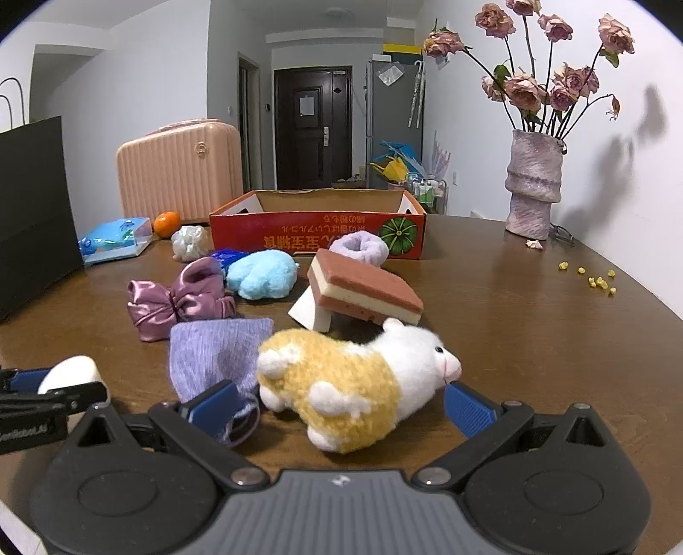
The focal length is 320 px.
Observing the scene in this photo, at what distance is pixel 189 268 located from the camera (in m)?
0.299

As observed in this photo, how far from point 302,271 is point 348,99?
4.707 m

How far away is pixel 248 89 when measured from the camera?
129.98 inches

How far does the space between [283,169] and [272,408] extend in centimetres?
499.9

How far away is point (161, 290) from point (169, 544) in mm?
302

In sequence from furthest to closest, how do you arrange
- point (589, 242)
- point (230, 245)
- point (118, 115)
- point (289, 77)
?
point (289, 77), point (118, 115), point (589, 242), point (230, 245)

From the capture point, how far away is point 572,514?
0.036 m

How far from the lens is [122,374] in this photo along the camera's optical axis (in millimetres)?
239

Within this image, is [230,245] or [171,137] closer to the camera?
[230,245]

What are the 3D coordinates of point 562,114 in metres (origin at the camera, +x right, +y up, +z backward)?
(0.438, 0.386, -0.429)

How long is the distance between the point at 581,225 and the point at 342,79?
453.8 cm

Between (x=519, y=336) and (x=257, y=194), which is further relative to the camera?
(x=257, y=194)

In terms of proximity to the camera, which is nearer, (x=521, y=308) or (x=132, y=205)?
(x=521, y=308)

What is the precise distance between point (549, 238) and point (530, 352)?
51.7cm

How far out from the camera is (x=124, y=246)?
19.30 inches

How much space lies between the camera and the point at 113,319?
0.318 metres

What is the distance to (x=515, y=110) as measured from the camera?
93.5 cm

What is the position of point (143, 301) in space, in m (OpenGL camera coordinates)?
(-0.199, 0.007, -0.274)

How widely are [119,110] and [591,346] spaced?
3.775m

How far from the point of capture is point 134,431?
0.242ft

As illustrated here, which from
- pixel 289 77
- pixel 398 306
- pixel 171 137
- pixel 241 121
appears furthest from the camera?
pixel 289 77

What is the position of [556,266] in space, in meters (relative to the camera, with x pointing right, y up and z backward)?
(0.382, 0.075, -0.473)

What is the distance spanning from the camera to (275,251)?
0.381 m
